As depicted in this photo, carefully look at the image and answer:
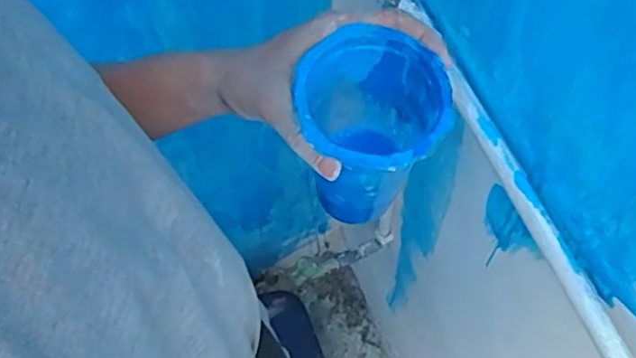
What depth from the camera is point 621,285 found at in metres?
0.53

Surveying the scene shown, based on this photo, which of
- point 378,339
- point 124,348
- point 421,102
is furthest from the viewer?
point 378,339

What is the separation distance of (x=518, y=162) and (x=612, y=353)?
0.19 m

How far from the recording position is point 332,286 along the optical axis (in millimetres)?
1944

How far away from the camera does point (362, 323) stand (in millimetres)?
1888

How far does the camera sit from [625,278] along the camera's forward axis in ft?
1.70

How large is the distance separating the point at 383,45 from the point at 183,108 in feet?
0.48

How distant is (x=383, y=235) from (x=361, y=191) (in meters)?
0.86

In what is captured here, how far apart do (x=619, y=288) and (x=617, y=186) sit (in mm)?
106

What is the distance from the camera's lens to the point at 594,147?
484mm

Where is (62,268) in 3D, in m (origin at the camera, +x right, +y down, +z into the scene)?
(-0.095, 0.033, 0.233)

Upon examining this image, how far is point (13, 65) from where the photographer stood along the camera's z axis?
0.835 feet

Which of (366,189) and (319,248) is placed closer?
(366,189)

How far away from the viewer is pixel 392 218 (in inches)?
47.05

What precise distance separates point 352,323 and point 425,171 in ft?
3.67

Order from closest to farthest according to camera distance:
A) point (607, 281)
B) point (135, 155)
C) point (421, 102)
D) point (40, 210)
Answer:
point (40, 210), point (135, 155), point (421, 102), point (607, 281)

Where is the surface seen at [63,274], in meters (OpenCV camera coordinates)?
(-0.094, 0.035, 0.233)

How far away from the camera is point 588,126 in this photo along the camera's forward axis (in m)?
0.48

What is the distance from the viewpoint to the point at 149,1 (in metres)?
0.86

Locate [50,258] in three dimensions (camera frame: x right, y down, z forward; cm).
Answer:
(-9.7, 2.9, 22.7)

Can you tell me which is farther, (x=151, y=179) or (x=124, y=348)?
(x=151, y=179)

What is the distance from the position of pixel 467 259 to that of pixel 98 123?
0.69 meters

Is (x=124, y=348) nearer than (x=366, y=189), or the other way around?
(x=124, y=348)
